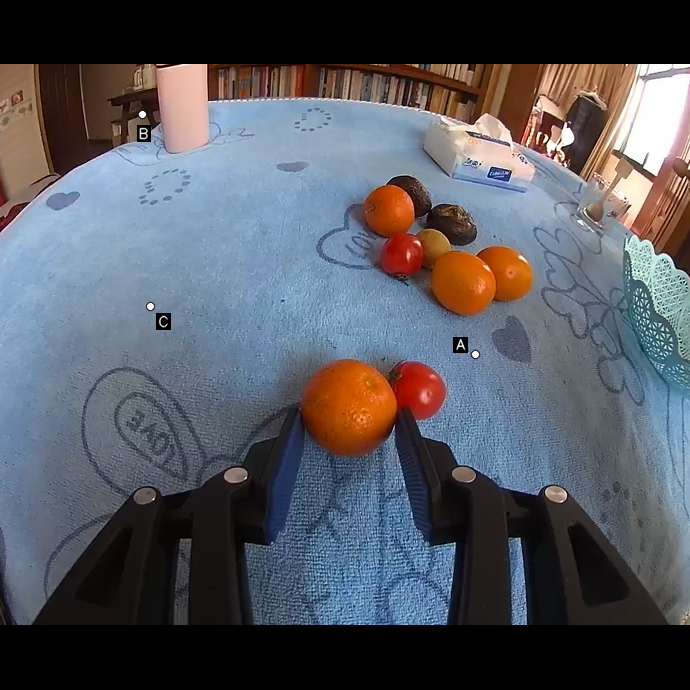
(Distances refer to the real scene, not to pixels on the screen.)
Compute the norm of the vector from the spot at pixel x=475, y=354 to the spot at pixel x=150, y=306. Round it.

About 0.19 m

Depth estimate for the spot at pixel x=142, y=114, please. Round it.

About 1.79 m

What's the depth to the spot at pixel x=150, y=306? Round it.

About 0.16 m

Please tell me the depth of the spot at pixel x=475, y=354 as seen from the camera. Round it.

About 0.17 m

